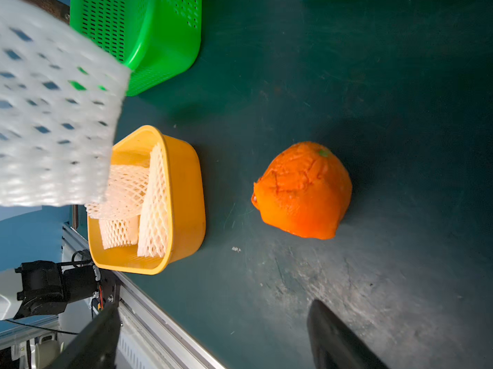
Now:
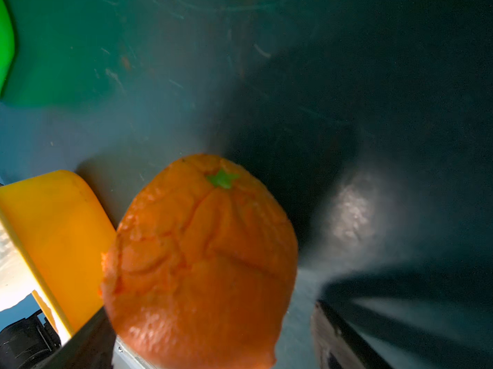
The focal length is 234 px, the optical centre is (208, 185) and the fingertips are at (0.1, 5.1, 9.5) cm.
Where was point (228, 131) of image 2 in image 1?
[329, 130]
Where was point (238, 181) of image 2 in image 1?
[330, 155]
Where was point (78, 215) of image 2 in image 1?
[190, 166]
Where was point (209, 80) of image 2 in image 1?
[327, 106]
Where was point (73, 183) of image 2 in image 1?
[192, 149]
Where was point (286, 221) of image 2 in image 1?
[347, 175]
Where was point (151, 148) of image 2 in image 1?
[271, 135]
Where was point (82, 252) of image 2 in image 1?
[187, 188]
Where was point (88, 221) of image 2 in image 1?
[194, 174]
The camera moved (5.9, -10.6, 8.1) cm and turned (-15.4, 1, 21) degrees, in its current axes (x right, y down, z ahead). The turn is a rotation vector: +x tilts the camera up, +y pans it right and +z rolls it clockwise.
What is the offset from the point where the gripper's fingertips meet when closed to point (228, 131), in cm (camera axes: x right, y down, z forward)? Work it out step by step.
In image 1: (329, 130)
Lens distortion: small
With the camera's turn undone = (329, 130) rotated by (15.4, -1, -21) degrees = (296, 13)
Shift in y = 13 - 131 = -118 px
Pixels from centre = 13 - 185 = -172 px
Depth = (focal length · move down - pixels from centre · move ahead) / shift = (234 · (-10.6) - (-172) · 8.1) / (-118) = (-2480.4 - (-1393.2)) / (-118) = -1087.2 / (-118) = 9.2 cm
Right of the camera = (x - centre x) · depth / focal length = (228 - 208) · 9.2 / 234 = 0.8 cm
Down from the camera = (y - centre y) · depth / focal length = (131 - 185) · 9.2 / 234 = -2.1 cm
Offset = (right, down, depth) - fingertips = (0.8, -2.1, 9.2) - (0.1, 5.1, 9.5) = (0.7, -7.2, -0.3) cm
Is that point where the fingertips would close? no
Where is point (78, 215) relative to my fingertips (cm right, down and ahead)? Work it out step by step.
In image 1: (190, 166)
Lens distortion: small
With the camera's turn undone = (190, 166) rotated by (15.4, -1, -21) degrees = (167, 110)
Shift in y = 110 - 215 = -105 px
Pixels from centre = 110 - 185 = -75 px
Depth = (focal length · move down - pixels from centre · move ahead) / shift = (234 · (-10.6) - (-75) · 8.1) / (-105) = (-2480.4 - (-607.5)) / (-105) = -1872.9 / (-105) = 17.8 cm
Right of the camera ≈ -9.9 cm
Down from the camera ≈ 2.1 cm
Offset = (right, down, depth) - fingertips = (-9.9, 2.1, 17.8) - (0.1, 5.1, 9.5) = (-10.0, -3.0, 8.3) cm
Is that point where the fingertips would close? no
